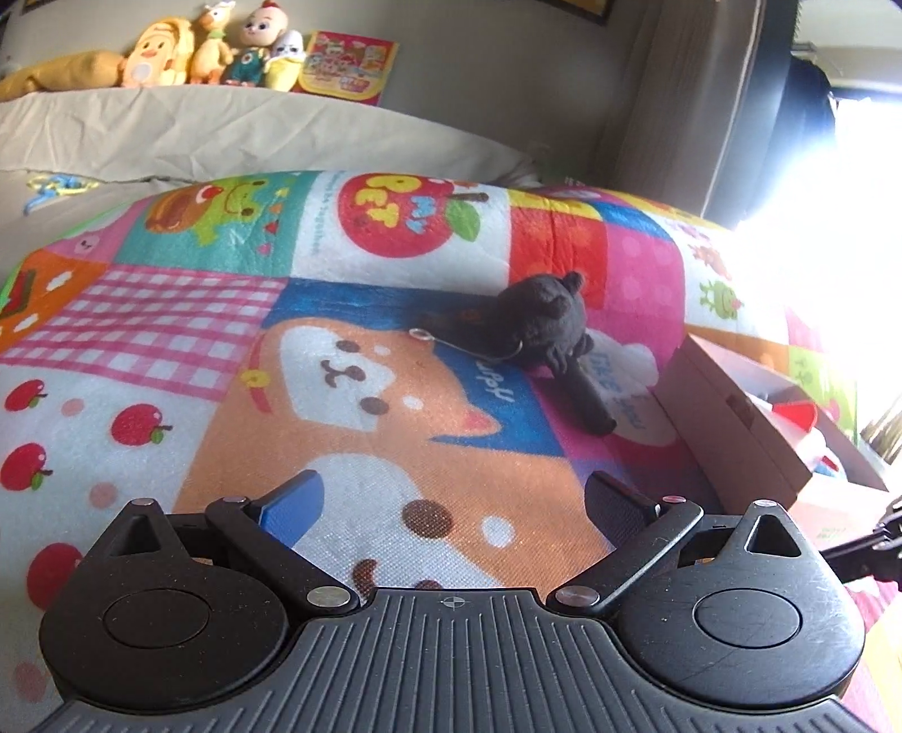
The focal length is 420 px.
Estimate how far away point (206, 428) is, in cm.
17.5
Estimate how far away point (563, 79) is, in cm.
96.9
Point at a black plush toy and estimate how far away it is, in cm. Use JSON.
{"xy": [534, 324], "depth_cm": 29.9}
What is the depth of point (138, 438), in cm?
15.3
